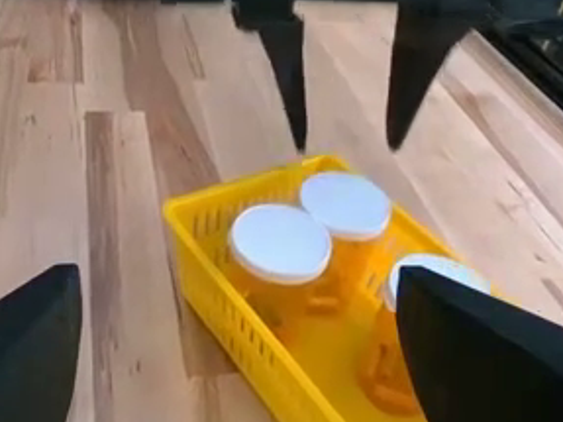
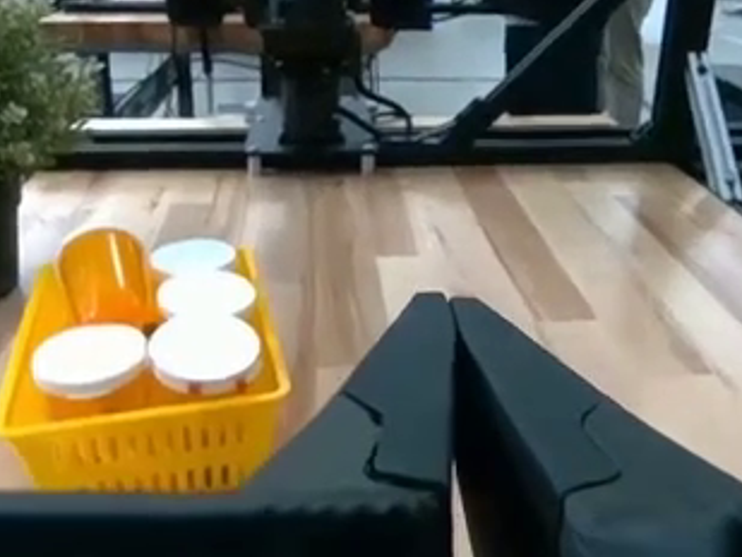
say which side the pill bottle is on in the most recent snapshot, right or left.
Left.
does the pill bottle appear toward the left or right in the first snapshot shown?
Right.
